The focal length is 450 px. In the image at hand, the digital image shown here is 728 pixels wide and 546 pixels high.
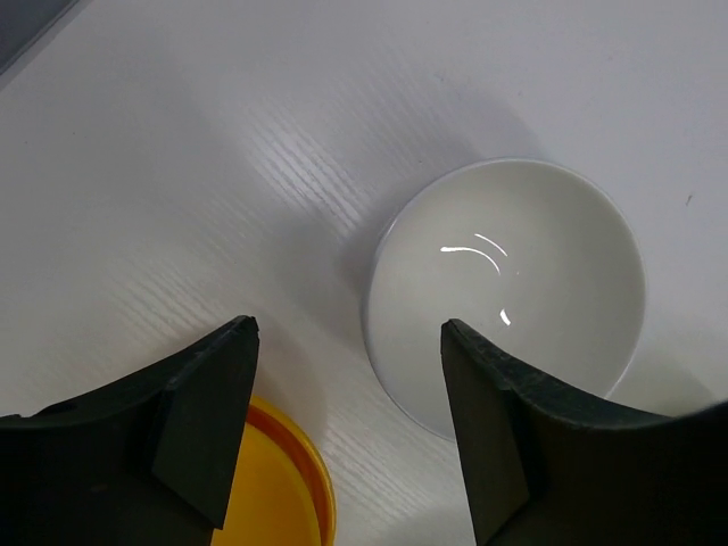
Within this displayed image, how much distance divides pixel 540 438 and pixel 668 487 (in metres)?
0.026

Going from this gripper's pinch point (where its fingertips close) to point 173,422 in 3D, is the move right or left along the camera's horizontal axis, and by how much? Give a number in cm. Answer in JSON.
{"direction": "left", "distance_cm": 3.5}

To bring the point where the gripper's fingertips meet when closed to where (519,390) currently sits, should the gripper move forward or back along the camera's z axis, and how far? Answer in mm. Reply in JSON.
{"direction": "back", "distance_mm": 63}

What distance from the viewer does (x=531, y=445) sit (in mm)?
77

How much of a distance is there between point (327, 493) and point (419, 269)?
0.378 feet

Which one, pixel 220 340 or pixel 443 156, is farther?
pixel 443 156

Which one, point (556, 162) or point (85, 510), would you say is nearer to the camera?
point (85, 510)

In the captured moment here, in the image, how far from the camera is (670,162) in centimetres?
24.5

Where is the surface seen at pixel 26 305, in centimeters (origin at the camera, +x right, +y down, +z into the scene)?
(-16.3, 1.2, 21.0)

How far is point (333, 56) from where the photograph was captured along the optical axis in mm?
217

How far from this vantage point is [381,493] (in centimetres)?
24.3

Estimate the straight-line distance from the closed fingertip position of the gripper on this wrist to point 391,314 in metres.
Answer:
0.086

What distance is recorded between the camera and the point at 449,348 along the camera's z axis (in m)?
0.147

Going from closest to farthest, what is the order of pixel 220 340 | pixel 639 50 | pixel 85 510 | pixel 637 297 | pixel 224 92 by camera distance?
pixel 85 510 → pixel 220 340 → pixel 637 297 → pixel 224 92 → pixel 639 50

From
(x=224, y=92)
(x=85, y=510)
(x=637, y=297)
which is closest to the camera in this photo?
(x=85, y=510)

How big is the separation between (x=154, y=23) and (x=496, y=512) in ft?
0.786

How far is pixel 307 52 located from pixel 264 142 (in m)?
0.048

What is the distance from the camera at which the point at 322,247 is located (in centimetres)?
22.6

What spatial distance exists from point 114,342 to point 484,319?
0.189 metres

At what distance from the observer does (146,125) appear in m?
0.209

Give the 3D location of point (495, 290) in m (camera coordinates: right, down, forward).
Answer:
(0.069, 0.006, 0.240)

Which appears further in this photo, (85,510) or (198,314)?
(198,314)

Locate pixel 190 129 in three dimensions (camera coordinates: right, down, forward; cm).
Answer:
(-8.5, -7.2, 21.2)

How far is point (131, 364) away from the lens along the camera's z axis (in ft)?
0.719

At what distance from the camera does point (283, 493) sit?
7.31 inches

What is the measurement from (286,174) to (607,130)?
174 mm

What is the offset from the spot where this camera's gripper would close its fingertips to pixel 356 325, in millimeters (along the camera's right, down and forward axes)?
(0, 8, 83)
